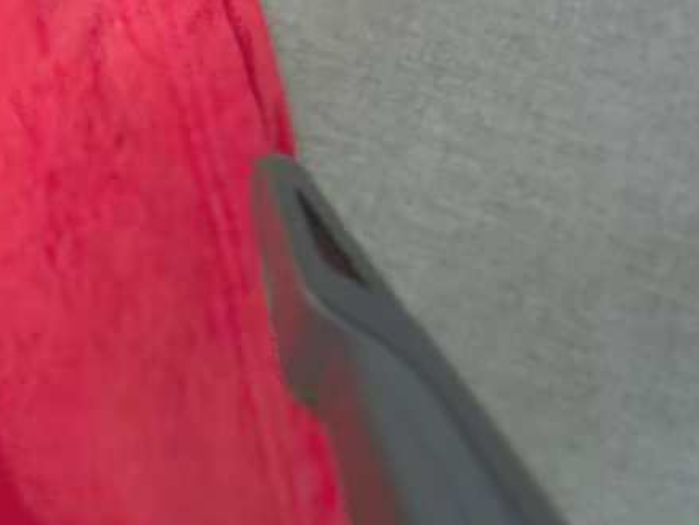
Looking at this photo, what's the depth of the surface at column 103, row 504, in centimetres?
18.5 cm

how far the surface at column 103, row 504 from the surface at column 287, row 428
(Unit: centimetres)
4.7 cm

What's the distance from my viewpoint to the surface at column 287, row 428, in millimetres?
189 mm

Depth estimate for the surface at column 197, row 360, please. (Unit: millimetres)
185 mm

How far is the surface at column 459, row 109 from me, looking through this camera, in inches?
7.7 in

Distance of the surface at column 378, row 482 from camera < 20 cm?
yes

